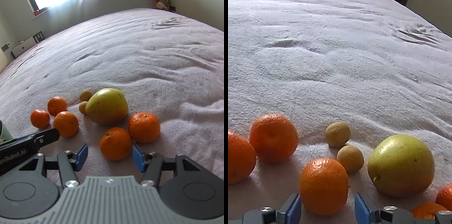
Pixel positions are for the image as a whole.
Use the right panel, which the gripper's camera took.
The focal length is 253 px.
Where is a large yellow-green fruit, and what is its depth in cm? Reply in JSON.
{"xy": [401, 165], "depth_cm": 20.9}
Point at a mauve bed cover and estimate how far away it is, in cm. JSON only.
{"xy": [292, 48], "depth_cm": 41.6}
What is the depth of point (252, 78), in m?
0.326
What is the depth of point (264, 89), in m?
0.312
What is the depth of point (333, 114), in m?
0.300
